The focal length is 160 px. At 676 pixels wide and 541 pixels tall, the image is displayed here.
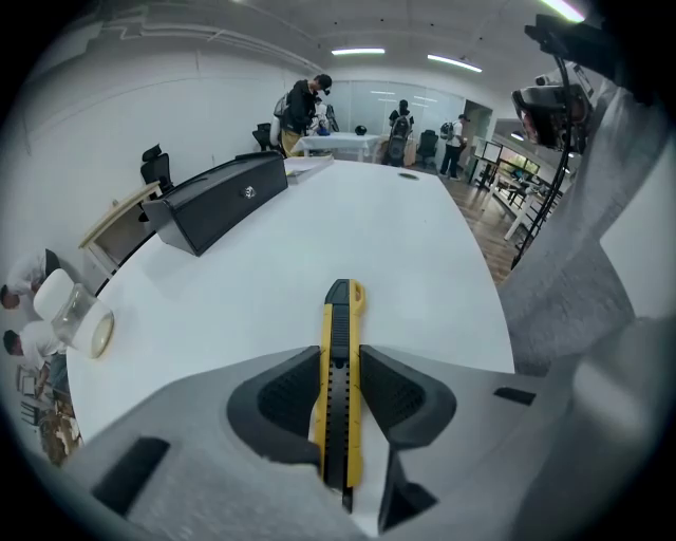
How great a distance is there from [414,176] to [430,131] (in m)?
5.105

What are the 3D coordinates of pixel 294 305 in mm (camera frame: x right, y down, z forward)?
(-38, 32, 136)

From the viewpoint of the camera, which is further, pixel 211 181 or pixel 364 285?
pixel 211 181

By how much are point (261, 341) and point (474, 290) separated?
22.0 cm

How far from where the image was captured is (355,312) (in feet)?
0.371

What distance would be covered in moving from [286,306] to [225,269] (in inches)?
3.80

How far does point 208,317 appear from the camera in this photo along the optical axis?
0.123 meters

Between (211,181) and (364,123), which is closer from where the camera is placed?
(211,181)

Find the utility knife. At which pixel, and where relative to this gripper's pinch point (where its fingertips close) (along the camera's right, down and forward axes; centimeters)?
[341,308], offset (-0.5, -2.5, 0.5)

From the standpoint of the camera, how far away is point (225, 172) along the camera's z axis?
0.222 m

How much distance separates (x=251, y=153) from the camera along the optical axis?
285mm

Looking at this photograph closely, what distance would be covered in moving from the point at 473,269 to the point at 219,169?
47.9 cm

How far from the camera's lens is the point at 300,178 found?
0.355 meters

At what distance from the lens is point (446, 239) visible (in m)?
0.208

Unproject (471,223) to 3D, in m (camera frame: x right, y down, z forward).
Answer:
(1.866, -0.643, 1.794)

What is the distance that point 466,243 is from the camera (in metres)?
0.203

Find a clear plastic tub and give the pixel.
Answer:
[73, 316]

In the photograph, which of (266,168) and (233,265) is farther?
(266,168)

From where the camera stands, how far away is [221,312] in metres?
0.128
